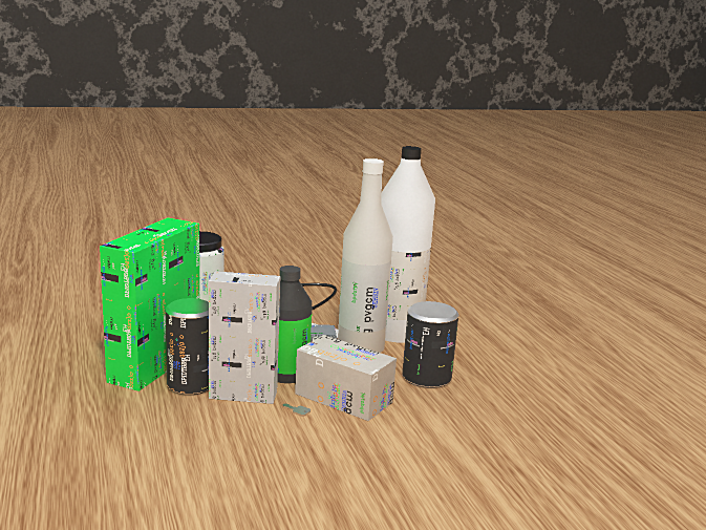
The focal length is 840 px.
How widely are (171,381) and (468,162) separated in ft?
5.848

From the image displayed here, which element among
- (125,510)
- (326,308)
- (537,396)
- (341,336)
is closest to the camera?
(125,510)

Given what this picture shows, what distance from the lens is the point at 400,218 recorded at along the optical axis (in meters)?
1.306

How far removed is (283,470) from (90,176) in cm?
151.6

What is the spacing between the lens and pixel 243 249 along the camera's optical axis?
1.780 metres

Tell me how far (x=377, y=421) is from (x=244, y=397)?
18.5cm

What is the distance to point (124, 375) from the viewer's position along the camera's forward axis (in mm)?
1166

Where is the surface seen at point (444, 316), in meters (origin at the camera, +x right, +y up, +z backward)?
(0.130, -0.073, -1.200)

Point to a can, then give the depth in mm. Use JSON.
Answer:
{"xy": [430, 344], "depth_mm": 1199}

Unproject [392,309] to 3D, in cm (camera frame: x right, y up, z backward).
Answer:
(6.4, -7.1, -135.5)

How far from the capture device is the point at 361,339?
1.308m

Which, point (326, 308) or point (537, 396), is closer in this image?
point (537, 396)

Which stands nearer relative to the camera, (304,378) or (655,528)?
(655,528)

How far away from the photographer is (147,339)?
1.161 metres

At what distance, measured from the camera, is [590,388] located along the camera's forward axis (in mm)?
1255

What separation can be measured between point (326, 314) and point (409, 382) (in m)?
0.280

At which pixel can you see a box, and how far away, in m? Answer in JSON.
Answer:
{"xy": [145, 296], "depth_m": 1.139}

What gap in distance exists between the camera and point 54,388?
1.157 meters

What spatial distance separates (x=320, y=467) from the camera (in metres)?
1.012

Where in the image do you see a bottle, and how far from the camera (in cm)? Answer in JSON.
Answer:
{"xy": [366, 267], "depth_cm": 126.9}
